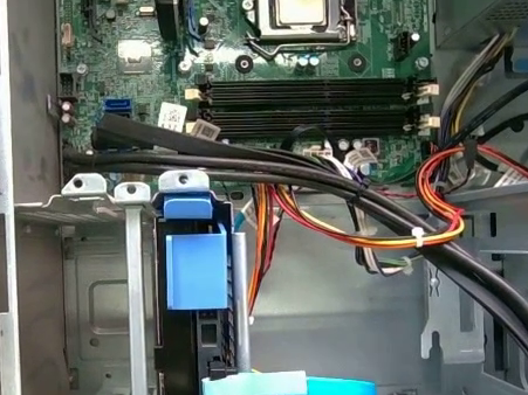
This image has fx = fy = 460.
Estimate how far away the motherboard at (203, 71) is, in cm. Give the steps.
True size ≈ 24.5 cm
Endpoints: (60, 71), (430, 71)
Size in pixels = 430 - 60 = 370 px
Depth = focal length × true size / size in pixels = 460 × 24.5 / 370 = 30.5 cm
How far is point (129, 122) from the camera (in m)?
0.24
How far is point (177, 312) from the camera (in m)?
0.16
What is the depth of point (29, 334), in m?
0.23
